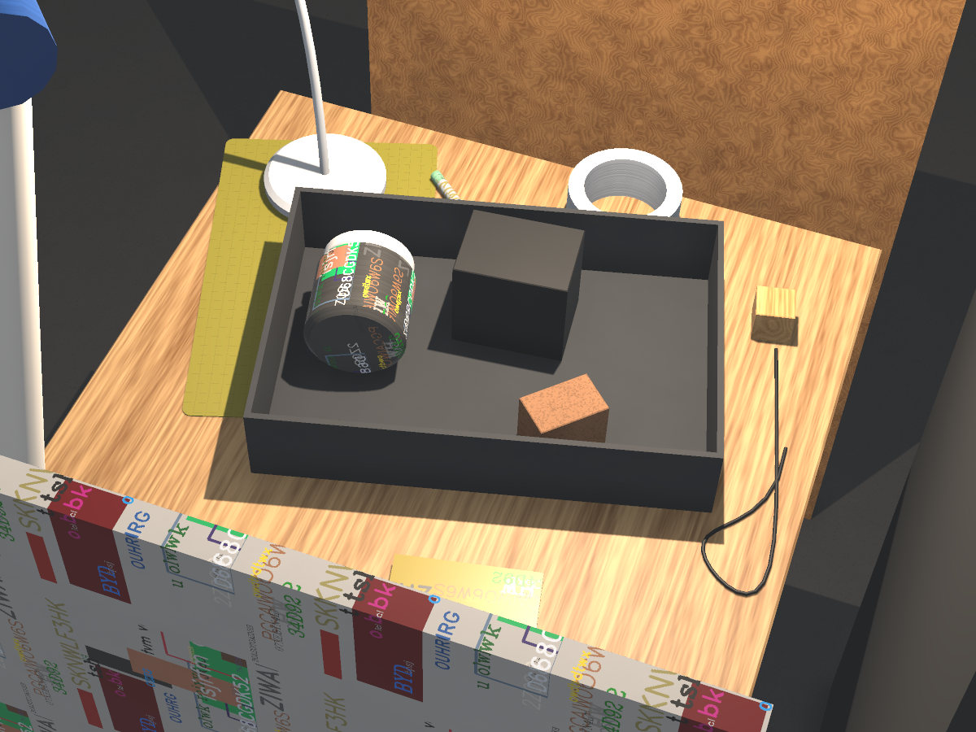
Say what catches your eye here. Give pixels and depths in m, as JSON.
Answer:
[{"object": "block", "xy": [773, 314], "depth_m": 1.498}, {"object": "jar", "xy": [361, 302], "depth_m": 1.420}]

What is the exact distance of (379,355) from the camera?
145.6cm

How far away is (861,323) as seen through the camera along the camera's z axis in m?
2.036

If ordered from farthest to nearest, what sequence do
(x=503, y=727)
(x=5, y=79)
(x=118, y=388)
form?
(x=118, y=388)
(x=5, y=79)
(x=503, y=727)

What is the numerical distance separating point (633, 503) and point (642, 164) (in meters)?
0.357

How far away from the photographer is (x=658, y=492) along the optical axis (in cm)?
138.8

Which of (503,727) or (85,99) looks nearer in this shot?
(503,727)

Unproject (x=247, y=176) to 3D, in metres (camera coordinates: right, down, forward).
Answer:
(-0.229, -0.180, 1.637)

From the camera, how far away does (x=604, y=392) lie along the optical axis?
147.7 cm

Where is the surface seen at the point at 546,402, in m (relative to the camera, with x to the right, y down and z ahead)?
(0.048, 0.030, 1.406)

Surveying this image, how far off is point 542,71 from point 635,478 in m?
0.687

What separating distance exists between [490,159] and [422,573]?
482 millimetres

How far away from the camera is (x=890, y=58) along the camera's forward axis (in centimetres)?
174.4

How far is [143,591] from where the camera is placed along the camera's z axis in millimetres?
851

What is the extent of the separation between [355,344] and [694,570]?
0.340 m

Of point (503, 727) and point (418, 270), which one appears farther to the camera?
point (418, 270)

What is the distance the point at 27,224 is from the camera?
3.350 ft

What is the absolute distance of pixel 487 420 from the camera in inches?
57.25
